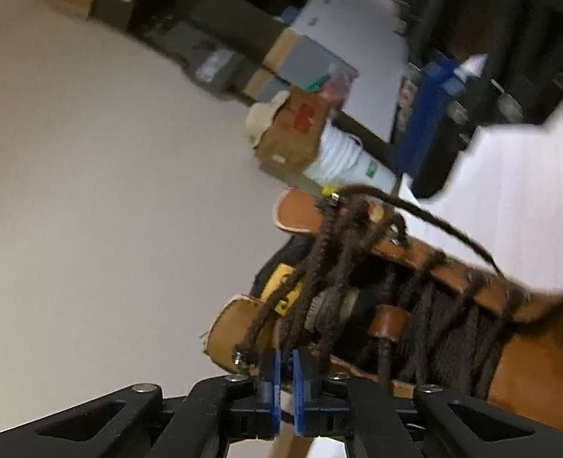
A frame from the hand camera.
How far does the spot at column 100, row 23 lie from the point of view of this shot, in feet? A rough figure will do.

7 ft

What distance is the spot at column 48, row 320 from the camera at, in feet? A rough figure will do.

5 ft

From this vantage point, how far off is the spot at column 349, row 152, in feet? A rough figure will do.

7 ft

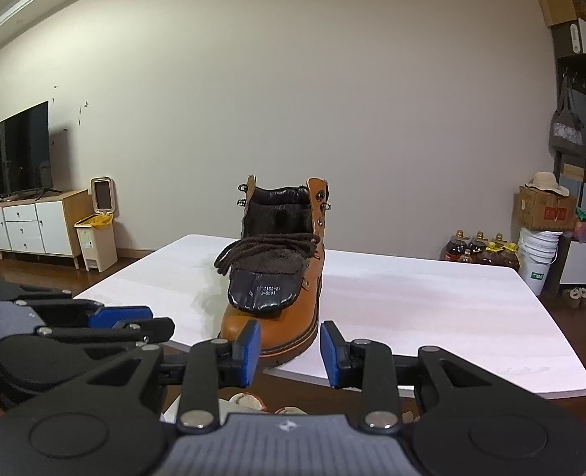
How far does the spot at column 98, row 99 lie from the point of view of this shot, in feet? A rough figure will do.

6 ft

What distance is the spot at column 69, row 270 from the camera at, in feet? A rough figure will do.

6 ft

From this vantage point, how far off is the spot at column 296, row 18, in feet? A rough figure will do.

5 ft

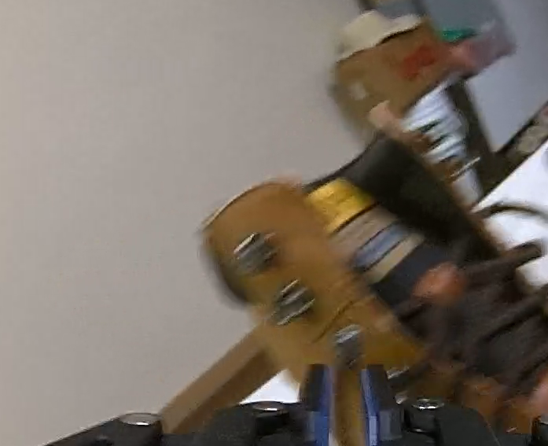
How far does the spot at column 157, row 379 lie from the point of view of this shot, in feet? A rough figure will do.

6 ft

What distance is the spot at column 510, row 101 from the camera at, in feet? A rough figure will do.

8 ft

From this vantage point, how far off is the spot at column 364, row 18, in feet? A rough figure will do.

7 ft

